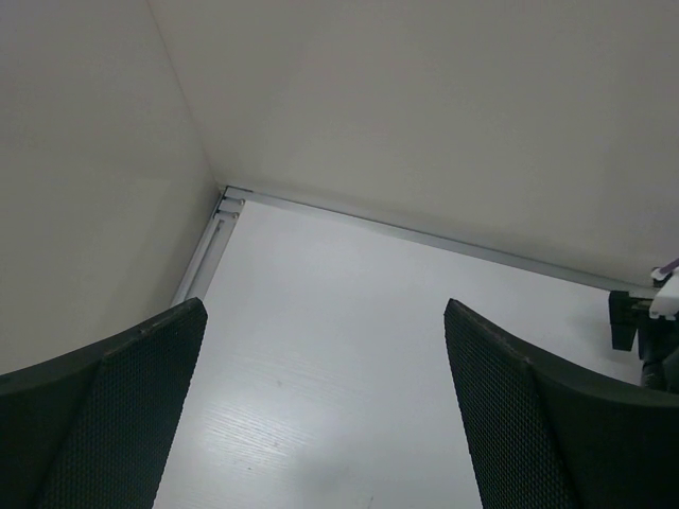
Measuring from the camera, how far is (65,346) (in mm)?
460

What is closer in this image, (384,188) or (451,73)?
(451,73)

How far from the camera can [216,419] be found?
1.895ft

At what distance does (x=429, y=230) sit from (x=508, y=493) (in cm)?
65.1

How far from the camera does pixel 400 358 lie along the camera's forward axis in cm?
62.7

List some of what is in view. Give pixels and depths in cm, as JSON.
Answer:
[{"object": "table", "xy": [340, 350], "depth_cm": 62.8}]

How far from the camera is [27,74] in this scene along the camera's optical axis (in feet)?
1.088

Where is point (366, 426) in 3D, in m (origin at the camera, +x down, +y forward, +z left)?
(0.236, 0.583, -0.038)

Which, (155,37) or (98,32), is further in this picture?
(155,37)

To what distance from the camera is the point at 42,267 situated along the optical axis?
1.310 ft

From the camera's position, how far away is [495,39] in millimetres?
389

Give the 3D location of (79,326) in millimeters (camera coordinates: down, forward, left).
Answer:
(78, 475, 300)

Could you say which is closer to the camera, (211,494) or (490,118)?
(490,118)

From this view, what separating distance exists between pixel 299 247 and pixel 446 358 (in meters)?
0.294

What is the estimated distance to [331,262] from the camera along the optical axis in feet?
2.272

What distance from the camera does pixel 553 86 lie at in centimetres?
41.7

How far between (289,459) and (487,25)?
1.828 ft

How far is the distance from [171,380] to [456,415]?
558 millimetres
